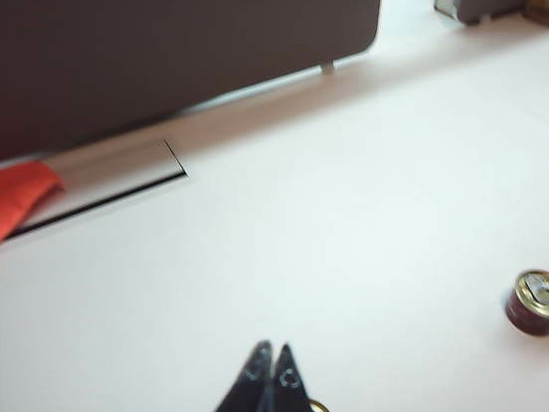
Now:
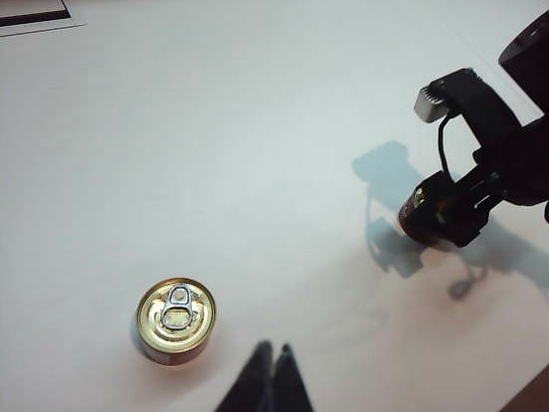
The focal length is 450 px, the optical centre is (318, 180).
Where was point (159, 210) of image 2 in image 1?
[274, 335]
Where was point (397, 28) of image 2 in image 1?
[469, 123]
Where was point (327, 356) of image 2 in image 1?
out of view
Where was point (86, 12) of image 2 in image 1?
[198, 168]
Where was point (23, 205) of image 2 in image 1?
[162, 345]
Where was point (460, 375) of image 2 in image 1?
out of view
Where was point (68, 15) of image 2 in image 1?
[184, 173]
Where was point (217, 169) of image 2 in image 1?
[320, 288]
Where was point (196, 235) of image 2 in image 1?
[309, 356]
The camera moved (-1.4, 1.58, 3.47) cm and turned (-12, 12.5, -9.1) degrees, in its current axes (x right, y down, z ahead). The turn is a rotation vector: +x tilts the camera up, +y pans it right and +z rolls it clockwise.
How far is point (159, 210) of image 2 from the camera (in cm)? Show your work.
Same point in image 1: (274, 335)
Lens distortion: small
Without the rotation = (274, 335) rotated by (12, -12.5, 9.1) degrees = (159, 224)
Shift in y = 224 - 210 = 14 px
Pixels from centre = 224 - 180 = 44 px
Depth = (focal length * move down - pixels from centre * move ahead) / shift = (450 * 1.58 - 44 * 3.47) / 14 = (711 - 152.68) / 14 = 558.32 / 14 = 39.9 cm
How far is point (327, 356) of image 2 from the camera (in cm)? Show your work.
Same point in image 1: out of view, so can't triangulate
Estimated depth: about 37.2 cm
